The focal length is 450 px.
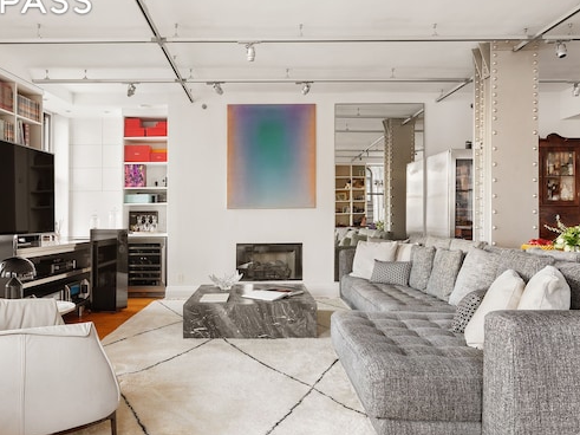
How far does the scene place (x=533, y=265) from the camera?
2.68 metres

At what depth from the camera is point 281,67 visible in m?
5.38

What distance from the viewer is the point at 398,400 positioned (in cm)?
204

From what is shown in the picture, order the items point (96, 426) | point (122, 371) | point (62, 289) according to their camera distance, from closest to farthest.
point (96, 426) < point (122, 371) < point (62, 289)

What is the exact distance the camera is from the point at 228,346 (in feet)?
11.8

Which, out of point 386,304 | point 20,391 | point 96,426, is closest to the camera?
point 20,391

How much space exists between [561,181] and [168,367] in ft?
19.6

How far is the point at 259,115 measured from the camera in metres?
6.27

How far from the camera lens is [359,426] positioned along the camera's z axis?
89.9 inches

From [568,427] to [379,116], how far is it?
17.5 ft

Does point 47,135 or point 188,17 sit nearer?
point 188,17

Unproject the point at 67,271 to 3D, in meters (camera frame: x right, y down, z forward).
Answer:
(-2.36, 0.57, 4.68)

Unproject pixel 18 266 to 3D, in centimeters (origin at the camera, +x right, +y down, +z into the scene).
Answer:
(-154, 28, 247)

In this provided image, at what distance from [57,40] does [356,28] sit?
2.75m

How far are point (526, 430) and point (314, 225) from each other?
4600 millimetres

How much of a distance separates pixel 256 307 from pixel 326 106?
3469 millimetres

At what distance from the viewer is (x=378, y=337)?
258 cm

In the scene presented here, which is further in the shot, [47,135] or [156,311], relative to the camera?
[47,135]

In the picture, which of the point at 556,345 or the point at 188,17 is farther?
the point at 188,17

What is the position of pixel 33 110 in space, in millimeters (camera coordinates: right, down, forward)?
(-2951, -1231, 5039)

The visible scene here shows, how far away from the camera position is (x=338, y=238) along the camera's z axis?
6401mm

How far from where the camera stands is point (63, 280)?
4.64m

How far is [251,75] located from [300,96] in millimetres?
937
